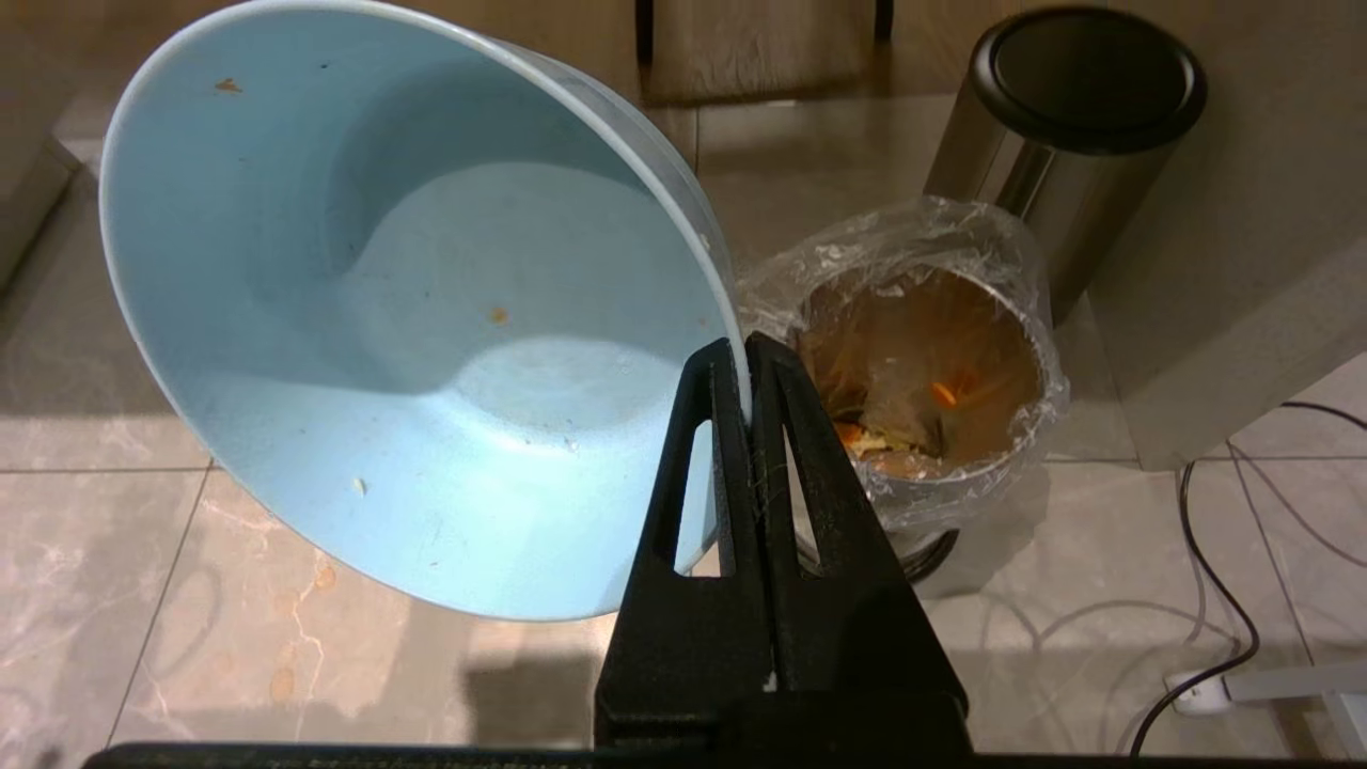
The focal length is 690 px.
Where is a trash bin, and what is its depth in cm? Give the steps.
Location: (1080, 103)
Edges: (965, 81), (1142, 198)
Size in the image = sqrt((1142 - 965)**2 + (198 - 81)**2) = 212 px
Actual size ~ 20.4 cm
Distance from the camera = focal length * actual size / size in the image = 690 * 20.4 / 212 = 66.4 cm
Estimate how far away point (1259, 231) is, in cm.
58.6
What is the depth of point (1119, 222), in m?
0.682
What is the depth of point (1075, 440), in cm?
79.4
